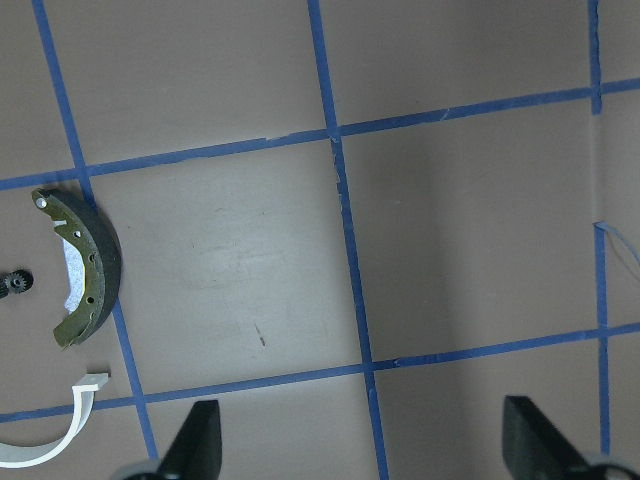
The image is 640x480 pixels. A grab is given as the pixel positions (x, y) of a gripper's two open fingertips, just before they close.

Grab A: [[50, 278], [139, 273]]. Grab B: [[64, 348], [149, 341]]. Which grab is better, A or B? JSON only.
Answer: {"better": "A", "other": "slips"}

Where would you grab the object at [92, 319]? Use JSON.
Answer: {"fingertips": [[60, 272], [128, 270]]}

